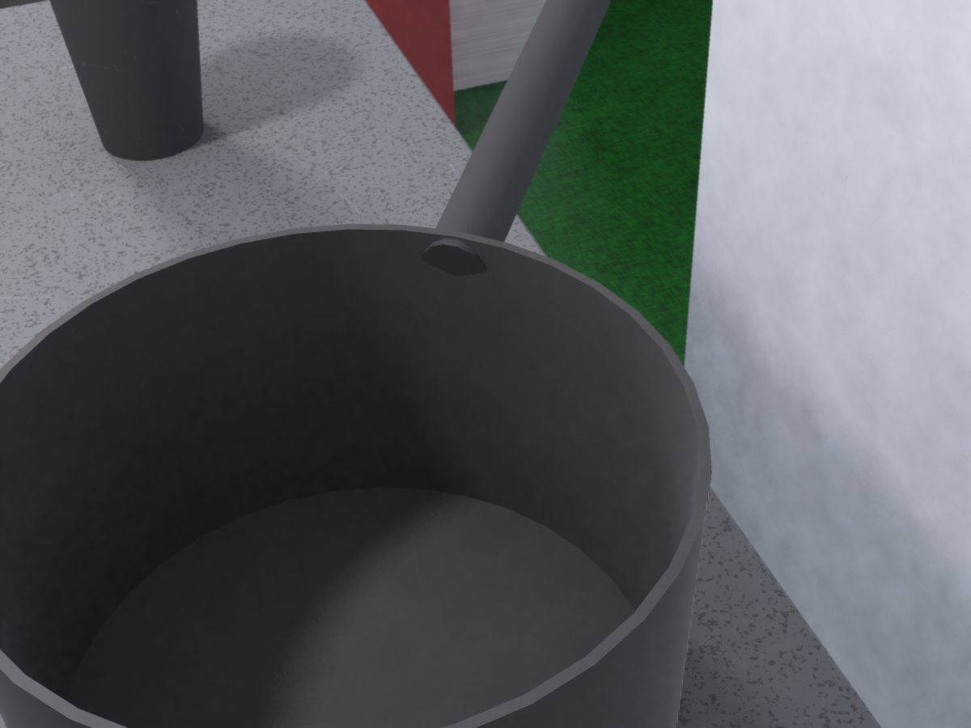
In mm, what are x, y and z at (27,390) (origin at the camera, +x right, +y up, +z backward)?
(-131, -8, -410)

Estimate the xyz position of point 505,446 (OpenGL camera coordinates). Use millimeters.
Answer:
(7, -28, -490)

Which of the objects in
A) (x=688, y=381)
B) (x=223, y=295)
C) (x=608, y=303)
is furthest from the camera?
(x=223, y=295)

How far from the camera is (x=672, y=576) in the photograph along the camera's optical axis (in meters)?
0.34

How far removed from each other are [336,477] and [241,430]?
4.4 cm

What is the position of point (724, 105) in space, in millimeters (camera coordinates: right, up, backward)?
(176, 190, -1053)

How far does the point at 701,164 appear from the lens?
43.92 inches

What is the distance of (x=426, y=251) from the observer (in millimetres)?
450

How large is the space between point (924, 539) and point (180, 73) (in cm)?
56.3

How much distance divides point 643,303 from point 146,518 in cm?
150.5

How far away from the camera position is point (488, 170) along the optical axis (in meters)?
0.46

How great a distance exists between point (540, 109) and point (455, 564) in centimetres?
15.8

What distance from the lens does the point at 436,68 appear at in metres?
2.19

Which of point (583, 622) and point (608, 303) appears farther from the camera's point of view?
point (583, 622)

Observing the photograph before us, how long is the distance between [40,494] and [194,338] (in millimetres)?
69

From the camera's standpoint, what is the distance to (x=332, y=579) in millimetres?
485

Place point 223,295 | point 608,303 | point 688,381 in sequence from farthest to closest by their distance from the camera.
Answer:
point 223,295 → point 608,303 → point 688,381

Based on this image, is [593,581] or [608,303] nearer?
[608,303]

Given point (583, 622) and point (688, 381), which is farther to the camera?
point (583, 622)

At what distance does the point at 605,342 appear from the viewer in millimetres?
428

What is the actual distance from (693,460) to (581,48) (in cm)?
19.3

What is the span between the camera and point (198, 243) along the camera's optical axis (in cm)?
64.8

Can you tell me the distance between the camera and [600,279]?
6.514ft
